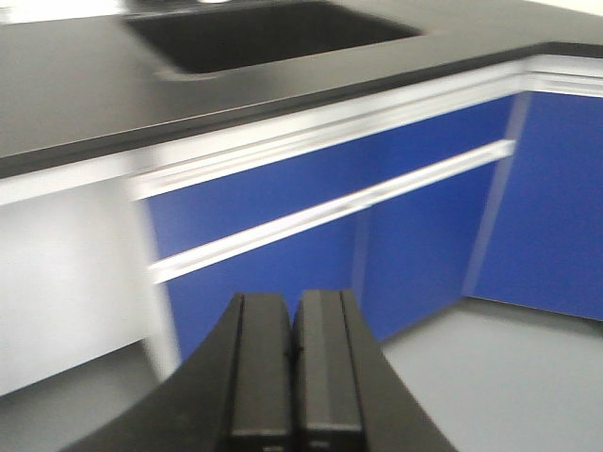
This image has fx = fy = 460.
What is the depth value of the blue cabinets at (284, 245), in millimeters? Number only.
782
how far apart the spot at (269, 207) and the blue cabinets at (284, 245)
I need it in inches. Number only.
3.4
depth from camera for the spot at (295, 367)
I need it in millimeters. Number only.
94
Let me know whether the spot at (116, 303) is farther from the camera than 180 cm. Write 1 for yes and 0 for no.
0
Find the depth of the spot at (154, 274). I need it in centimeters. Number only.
67.8
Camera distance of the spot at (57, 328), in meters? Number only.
1.122
